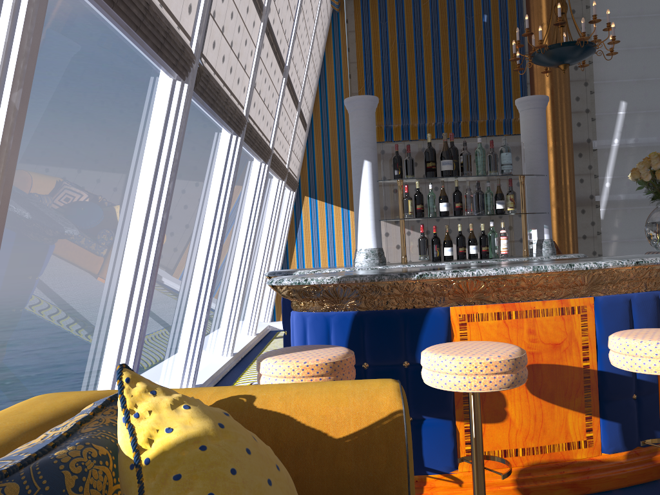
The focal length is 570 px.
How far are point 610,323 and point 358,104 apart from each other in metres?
2.07

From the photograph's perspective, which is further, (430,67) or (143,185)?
(430,67)

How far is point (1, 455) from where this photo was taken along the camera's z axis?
3.34 ft

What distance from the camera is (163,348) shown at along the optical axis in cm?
2314

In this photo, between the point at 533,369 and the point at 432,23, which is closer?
the point at 533,369

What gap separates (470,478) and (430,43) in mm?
7824

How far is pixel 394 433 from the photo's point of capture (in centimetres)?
131

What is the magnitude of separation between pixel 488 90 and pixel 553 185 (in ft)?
7.84

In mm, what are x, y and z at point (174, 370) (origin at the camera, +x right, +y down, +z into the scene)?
(-2051, 1426, 6985)

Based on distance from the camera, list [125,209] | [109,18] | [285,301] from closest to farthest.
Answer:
1. [109,18]
2. [285,301]
3. [125,209]

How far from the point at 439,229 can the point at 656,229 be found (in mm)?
1381

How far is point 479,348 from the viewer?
6.96 feet

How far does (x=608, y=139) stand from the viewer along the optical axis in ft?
29.5

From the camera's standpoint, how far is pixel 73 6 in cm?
2233

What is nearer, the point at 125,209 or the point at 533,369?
the point at 533,369

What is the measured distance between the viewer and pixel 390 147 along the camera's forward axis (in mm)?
3885

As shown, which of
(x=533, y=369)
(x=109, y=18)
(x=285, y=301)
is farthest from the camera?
(x=285, y=301)

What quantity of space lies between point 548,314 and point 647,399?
68 centimetres

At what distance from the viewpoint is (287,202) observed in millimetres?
9103

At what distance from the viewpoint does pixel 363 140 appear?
380cm

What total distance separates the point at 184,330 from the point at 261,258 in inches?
55.1

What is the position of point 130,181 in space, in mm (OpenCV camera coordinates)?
(-8313, -2831, 22437)

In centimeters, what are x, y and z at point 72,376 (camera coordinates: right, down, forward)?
(-993, 454, 2106)
